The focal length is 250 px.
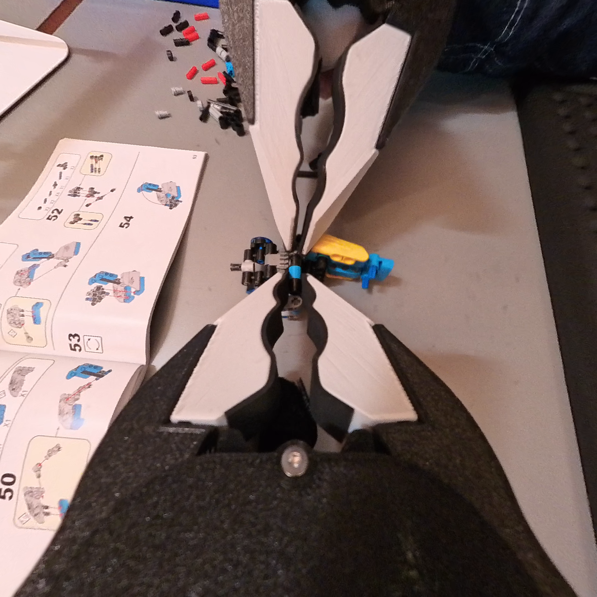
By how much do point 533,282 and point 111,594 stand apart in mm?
267

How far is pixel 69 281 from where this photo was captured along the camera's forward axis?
0.163 meters

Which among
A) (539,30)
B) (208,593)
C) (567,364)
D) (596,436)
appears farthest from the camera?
(539,30)

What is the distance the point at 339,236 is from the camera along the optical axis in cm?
20.0

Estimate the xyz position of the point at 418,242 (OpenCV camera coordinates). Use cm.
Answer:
(9.6, -4.5, 20.1)

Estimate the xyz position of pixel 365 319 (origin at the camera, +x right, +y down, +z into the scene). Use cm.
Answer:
(2.6, 0.8, 9.7)

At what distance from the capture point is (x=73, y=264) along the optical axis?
6.65 inches

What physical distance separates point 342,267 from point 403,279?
55 mm

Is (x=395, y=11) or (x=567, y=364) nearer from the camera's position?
(x=395, y=11)

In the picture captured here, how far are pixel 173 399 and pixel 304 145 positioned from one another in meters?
0.238

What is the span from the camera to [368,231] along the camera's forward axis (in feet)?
0.665

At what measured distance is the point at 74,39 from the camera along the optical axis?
0.881 ft

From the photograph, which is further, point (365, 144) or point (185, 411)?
point (365, 144)

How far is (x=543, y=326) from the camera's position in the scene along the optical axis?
181 mm

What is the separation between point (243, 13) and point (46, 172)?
216mm

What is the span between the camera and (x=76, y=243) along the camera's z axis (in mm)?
178

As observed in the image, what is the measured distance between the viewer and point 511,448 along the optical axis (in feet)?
0.503
